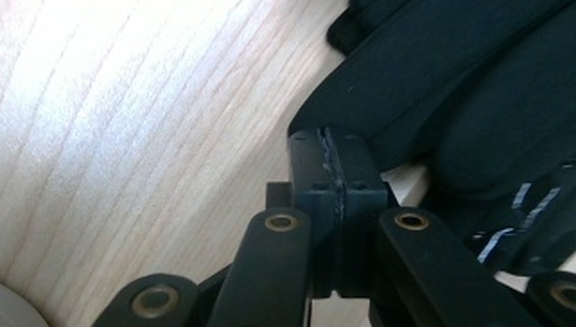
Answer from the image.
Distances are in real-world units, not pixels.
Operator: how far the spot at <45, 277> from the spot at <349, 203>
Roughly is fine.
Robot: 9 centimeters.
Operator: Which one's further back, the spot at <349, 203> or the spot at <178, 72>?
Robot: The spot at <178, 72>.
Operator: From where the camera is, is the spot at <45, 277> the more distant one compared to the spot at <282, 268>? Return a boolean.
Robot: True
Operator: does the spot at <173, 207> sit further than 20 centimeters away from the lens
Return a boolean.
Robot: False
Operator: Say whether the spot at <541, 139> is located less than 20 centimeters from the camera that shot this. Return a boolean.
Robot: True
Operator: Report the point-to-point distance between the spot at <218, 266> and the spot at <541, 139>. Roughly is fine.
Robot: 10 centimeters.
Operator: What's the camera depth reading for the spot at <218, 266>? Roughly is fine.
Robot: 11 centimeters.
